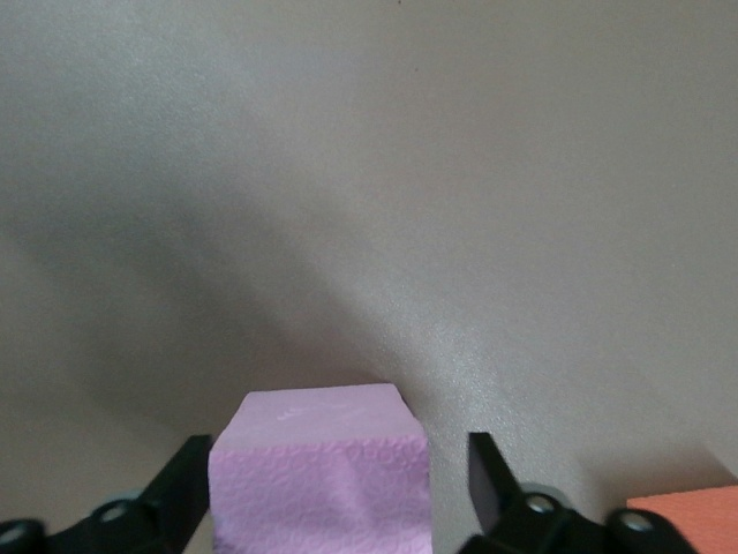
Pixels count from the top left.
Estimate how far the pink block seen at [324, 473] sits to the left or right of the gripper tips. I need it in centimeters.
left: 0.2 cm
